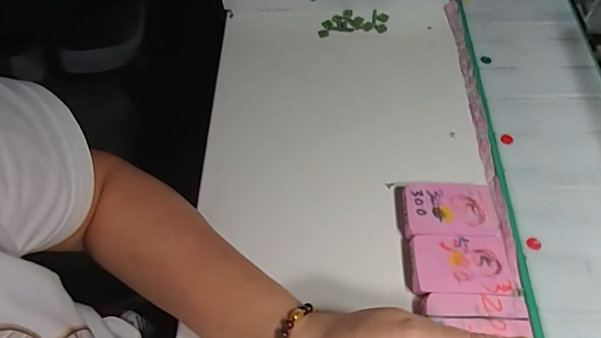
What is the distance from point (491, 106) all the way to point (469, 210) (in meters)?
0.118

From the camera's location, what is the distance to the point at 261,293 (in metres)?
0.244

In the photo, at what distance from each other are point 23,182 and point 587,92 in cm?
46.3

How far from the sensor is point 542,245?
30.9cm

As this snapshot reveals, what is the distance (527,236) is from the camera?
1.028ft

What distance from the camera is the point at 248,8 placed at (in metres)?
0.463

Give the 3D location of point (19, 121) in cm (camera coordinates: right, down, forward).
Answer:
(-17.3, -2.9, 24.3)

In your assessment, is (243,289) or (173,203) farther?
(173,203)

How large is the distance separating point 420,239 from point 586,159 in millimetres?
167

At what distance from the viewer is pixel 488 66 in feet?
1.299

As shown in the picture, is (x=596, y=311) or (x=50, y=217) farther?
(x=596, y=311)

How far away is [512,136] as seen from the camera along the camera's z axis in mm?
357

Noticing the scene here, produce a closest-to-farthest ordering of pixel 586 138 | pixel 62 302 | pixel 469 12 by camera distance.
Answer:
pixel 62 302 → pixel 586 138 → pixel 469 12

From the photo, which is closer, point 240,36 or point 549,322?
point 549,322

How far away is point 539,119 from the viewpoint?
14.26 inches

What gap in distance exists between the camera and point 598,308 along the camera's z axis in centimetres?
28.6

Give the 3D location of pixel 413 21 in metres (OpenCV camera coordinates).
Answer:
(0.127, -0.165, 0.442)

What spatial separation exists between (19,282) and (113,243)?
0.078 meters

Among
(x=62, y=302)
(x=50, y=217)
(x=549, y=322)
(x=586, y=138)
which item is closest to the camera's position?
(x=62, y=302)

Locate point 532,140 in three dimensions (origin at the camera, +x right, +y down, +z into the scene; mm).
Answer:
(207, -25, 352)

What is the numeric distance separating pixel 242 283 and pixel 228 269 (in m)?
0.015

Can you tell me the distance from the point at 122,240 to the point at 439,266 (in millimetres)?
231

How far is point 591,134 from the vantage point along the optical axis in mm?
349
